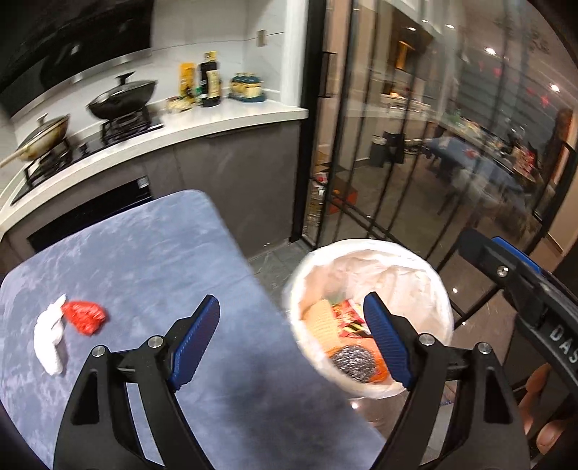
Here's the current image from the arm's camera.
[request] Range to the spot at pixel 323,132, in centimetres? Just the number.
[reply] 91.5
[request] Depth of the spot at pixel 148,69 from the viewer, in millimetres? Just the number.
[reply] 716
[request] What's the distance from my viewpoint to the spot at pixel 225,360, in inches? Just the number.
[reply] 8.5
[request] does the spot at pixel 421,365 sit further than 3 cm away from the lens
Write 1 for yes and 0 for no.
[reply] 1
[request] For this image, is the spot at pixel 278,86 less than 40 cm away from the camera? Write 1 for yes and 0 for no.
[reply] 0
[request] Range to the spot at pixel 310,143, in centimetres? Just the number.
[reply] 94.9
